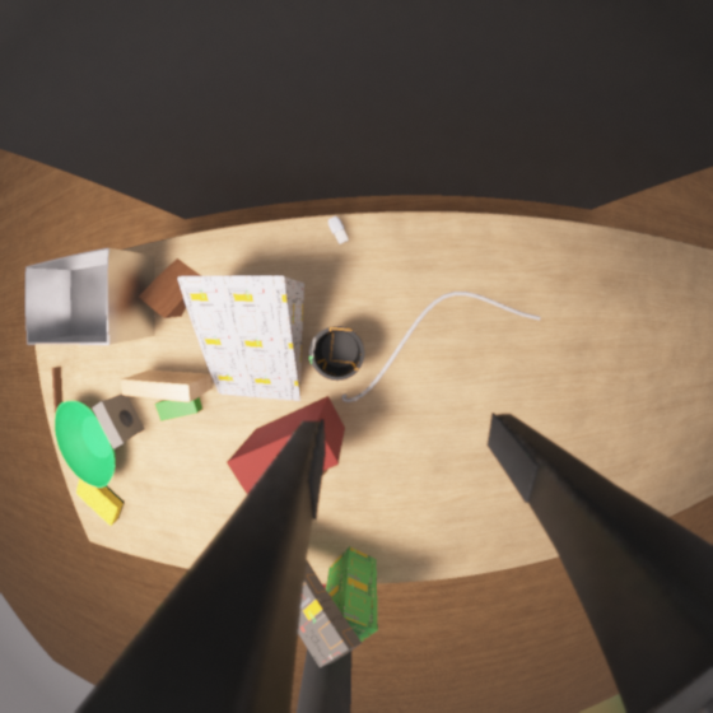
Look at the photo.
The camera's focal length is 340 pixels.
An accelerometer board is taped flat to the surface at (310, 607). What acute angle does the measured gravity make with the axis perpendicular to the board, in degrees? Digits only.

48

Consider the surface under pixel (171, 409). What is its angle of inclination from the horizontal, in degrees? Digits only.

0

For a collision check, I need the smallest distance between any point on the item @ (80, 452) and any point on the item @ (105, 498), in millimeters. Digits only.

13

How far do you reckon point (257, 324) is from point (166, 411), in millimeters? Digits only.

217

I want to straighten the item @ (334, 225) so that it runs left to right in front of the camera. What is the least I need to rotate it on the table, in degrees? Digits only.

65

